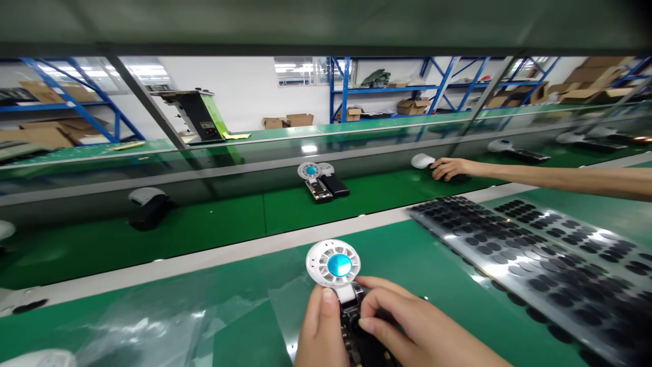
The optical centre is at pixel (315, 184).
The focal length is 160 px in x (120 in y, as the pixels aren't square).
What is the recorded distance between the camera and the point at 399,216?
1.120 feet

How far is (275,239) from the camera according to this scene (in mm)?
305

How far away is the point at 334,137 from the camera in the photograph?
3.402 m

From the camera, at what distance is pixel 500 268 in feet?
0.756

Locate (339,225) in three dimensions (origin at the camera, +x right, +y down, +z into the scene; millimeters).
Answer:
(51, 113, 334)

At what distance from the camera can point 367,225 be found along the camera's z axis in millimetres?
325

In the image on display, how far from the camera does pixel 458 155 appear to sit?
4.525ft

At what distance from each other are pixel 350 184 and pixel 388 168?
0.195m

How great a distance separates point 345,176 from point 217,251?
399mm

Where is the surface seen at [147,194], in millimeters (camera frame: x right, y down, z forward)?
(-416, 34, 395)

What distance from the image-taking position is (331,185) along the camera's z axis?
417mm

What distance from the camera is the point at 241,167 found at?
977 millimetres

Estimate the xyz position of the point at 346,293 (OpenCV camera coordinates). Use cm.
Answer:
(3.4, 16.2, 17.8)

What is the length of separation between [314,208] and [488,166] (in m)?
0.450

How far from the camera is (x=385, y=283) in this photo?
6.94 inches
